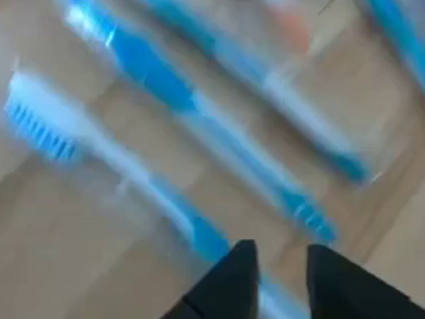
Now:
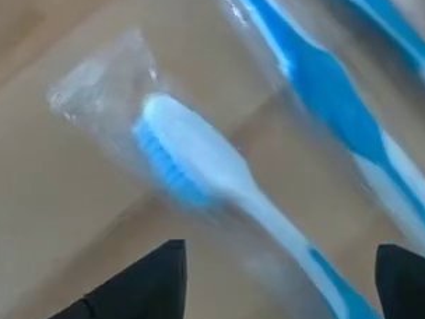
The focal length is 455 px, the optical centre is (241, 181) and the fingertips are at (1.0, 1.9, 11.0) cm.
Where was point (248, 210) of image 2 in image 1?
[103, 152]
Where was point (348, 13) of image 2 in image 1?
[158, 20]
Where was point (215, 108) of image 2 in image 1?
[70, 86]
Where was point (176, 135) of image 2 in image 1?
[38, 100]
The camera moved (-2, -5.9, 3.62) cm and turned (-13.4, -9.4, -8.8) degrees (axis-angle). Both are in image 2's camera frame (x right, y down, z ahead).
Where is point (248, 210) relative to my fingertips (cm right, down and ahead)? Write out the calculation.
Same point in image 1: (103, 152)
Lens distortion: small
Corrected for the turn = (103, 152) rotated by (13.4, 9.4, 8.8) degrees = (191, 29)
Parallax in y = 29 − 210 = -181 px
Pixels from centre = 29 − 181 = -152 px
Depth = (focal length × move down − pixels from centre × move ahead) ÷ parallax = (455 × (-5.9) − (-152) × 3.62) ÷ (-181) = (-2684.5 − (-550.24)) ÷ (-181) = -2134.26 ÷ (-181) = 11.8 cm
Right of the camera = (x − centre x) × depth ÷ focal length = (248 − 241) × 11.8 ÷ 455 = 0.2 cm
Down from the camera = (y − centre y) × depth ÷ focal length = (210 − 181) × 11.8 ÷ 455 = 0.8 cm
Offset = (right, down, depth) − fingertips = (0.2, 0.8, 11.8) − (1.0, 1.9, 11.0) = (-0.8, -1.1, 0.8) cm
If I closed now, would that point be between the fingertips? maybe
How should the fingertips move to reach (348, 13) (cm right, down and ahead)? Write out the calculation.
Same point in image 1: (158, 20)
Lens distortion: small
Corrected for the turn = (158, 20) rotated by (13.4, 9.4, 8.8) degrees = (265, -116)
Parallax in y = -116 − 13 = -129 px
Pixels from centre = -116 − 181 = -297 px
Depth = (focal length × move down − pixels from centre × move ahead) ÷ parallax = (455 × (-5.9) − (-297) × 3.62) ÷ (-129) = (-2684.5 − (-1075.14)) ÷ (-129) = -1609.36 ÷ (-129) = 12.5 cm
Right of the camera = (x − centre x) × depth ÷ focal length = (348 − 241) × 12.5 ÷ 455 = 2.9 cm
Down from the camera = (y − centre y) × depth ÷ focal length = (13 − 181) × 12.5 ÷ 455 = -4.6 cm
Offset = (right, down, depth) − fingertips = (2.9, -4.6, 12.5) − (1.0, 1.9, 11.0) = (1.9, -6.5, 1.5) cm
If I closed now, would that point be between the fingertips? no
